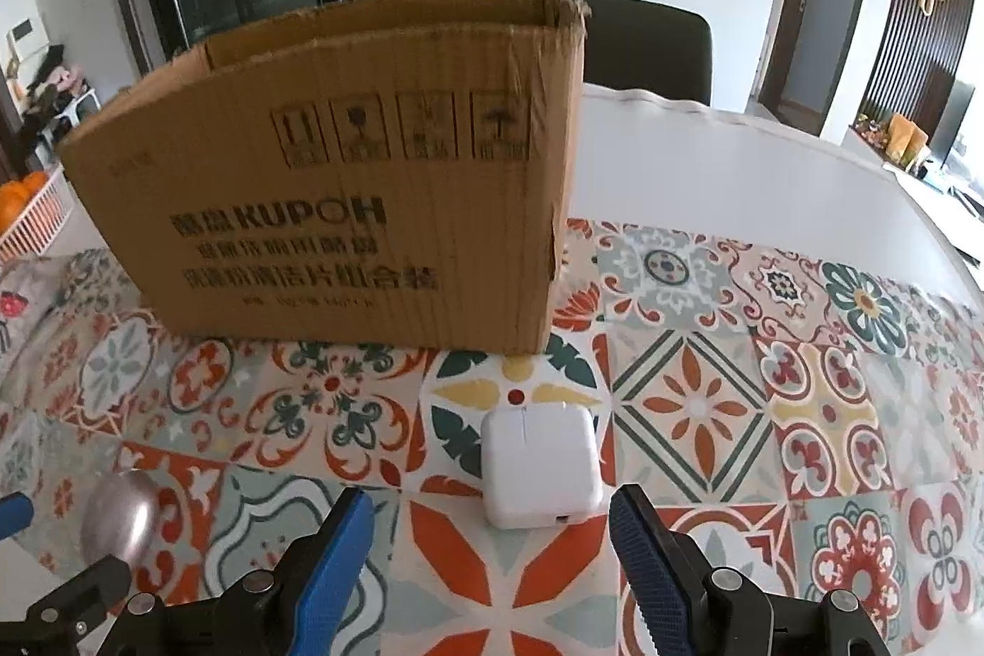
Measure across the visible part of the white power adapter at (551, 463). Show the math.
True size: about 4.3 cm
Edges: (482, 471), (598, 458)
Size in the image = sqrt((598 - 482)^2 + (471 - 458)^2) = 117 px
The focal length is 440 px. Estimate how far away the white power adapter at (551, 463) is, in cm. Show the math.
Distance from the camera = focal length * true size / size in the image = 440 * 4.3 / 117 = 16.2 cm
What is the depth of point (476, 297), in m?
0.177
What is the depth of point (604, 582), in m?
0.157
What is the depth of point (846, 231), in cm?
29.2
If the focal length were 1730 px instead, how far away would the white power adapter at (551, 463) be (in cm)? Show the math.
Distance from the camera = focal length * true size / size in the image = 1730 * 4.3 / 117 = 63.6 cm
